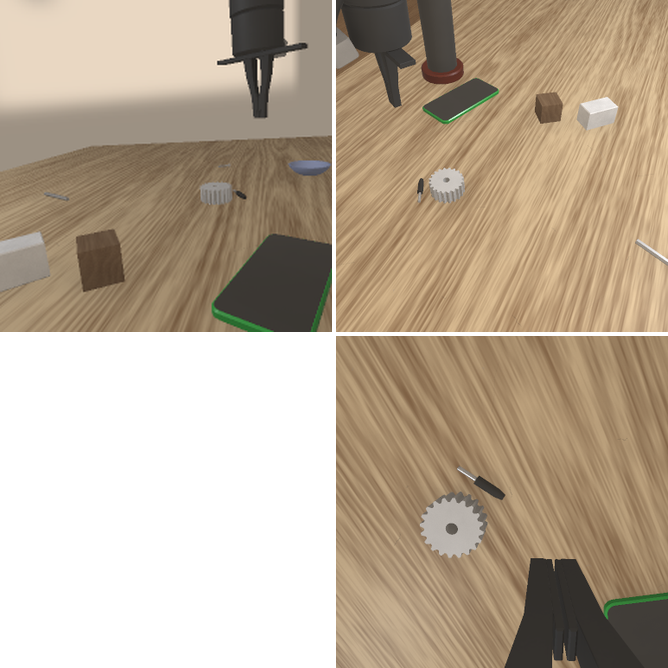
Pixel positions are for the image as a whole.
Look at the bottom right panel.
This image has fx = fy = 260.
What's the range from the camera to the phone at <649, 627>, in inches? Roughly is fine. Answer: approx. 9 inches
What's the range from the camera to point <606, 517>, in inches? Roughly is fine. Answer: approx. 9 inches
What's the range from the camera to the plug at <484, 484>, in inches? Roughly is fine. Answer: approx. 8 inches
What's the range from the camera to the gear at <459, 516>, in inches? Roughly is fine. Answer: approx. 8 inches
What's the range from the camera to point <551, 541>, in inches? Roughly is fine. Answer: approx. 9 inches
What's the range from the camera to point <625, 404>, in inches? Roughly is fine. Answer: approx. 8 inches
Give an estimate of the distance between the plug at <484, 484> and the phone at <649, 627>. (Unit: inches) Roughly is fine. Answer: approx. 8 inches
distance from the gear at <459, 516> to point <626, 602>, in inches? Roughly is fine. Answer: approx. 7 inches
